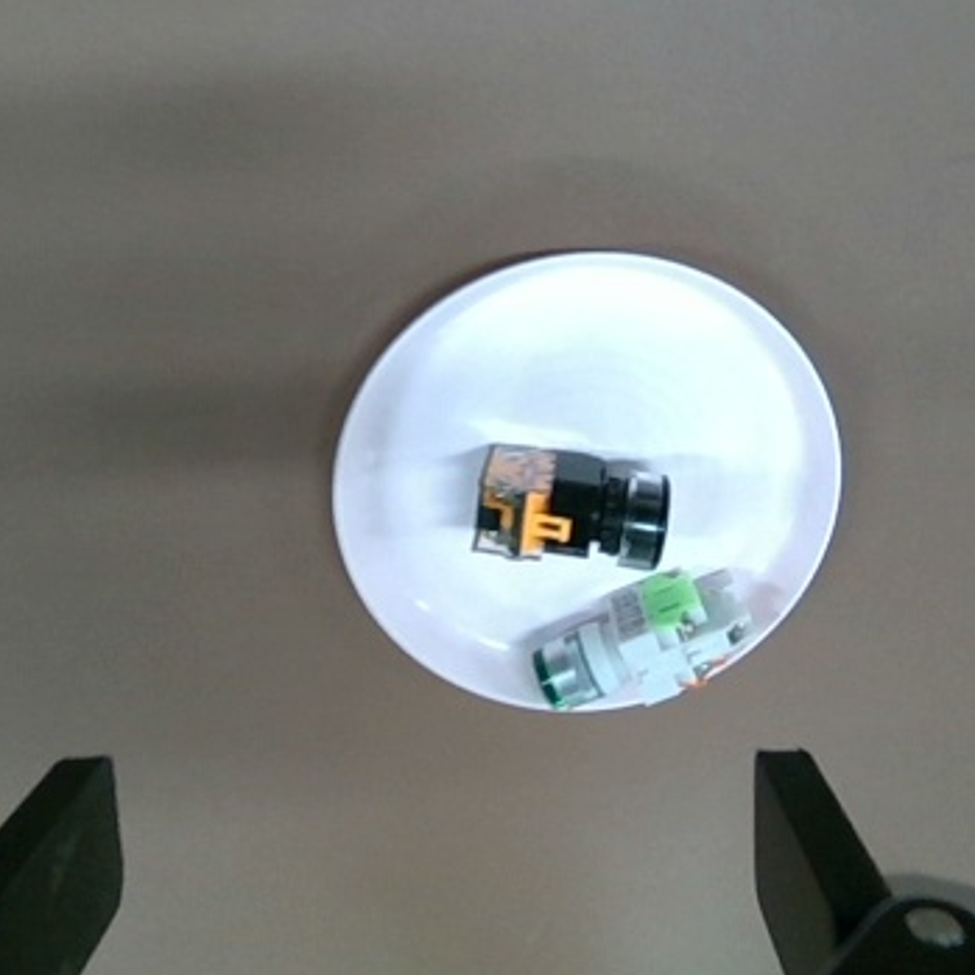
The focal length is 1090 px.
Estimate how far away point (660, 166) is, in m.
0.370
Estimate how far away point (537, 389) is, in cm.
39.4
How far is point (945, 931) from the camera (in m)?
0.102
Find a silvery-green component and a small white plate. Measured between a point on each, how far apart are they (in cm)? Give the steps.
Silvery-green component: pixel (671, 627), depth ≈ 39.7 cm
Small white plate: pixel (632, 358), depth ≈ 39.0 cm
Offset across the image ≈ 10.0 cm
Depth offset = 39.7 - 39.0 = 0.7 cm
Total distance = √(offset across the image² + depth offset²) = √(10.0² + 0.7²) = 10.0 cm
